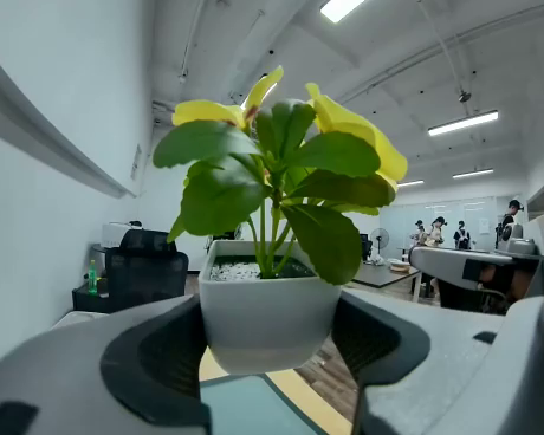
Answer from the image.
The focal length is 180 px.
- Say the depth of the point at 147,65. I need it in metres.
= 1.55
- Say the depth of the point at 124,130. I need it in metres.
= 1.61
- Say the depth of the point at 376,222. I need it in metres.
= 7.38
- Say the depth of the point at 400,214. I need it in metres.
= 6.43
